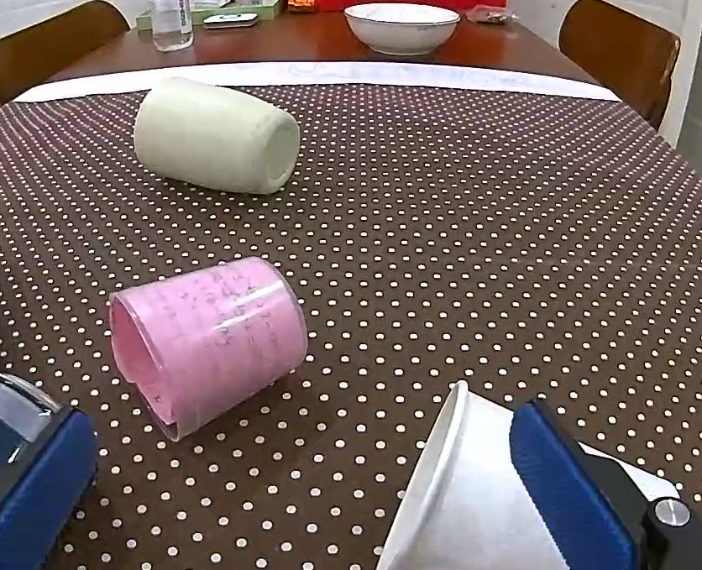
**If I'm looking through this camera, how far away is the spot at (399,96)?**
0.539 metres

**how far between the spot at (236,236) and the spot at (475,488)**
0.246 metres

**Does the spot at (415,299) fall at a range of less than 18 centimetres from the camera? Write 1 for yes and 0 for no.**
0

